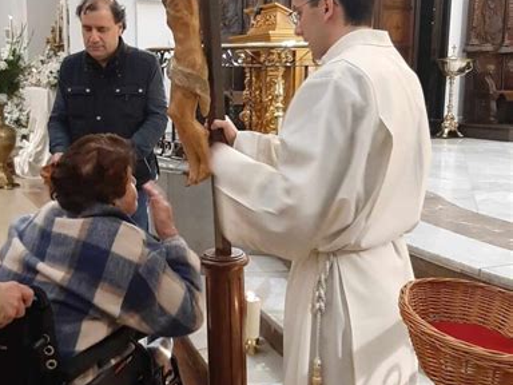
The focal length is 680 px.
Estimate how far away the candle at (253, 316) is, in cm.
245.7
